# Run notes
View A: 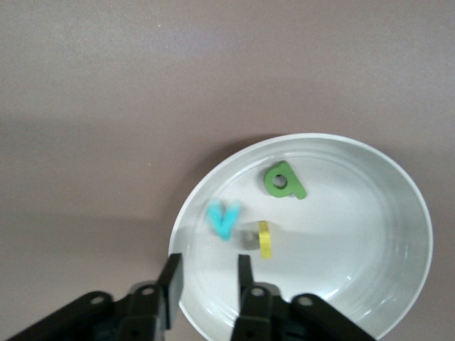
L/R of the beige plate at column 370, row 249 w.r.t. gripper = Right.
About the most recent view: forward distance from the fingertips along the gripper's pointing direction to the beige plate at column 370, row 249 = 59 millimetres.
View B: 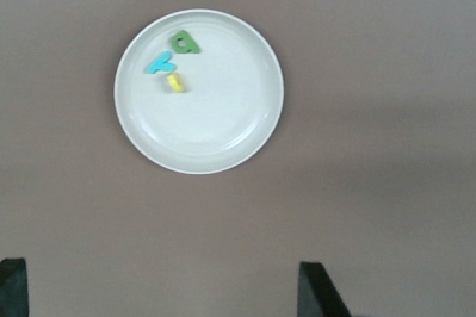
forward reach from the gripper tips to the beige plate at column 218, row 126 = 410 millimetres.
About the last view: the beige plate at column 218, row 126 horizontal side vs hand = Right.
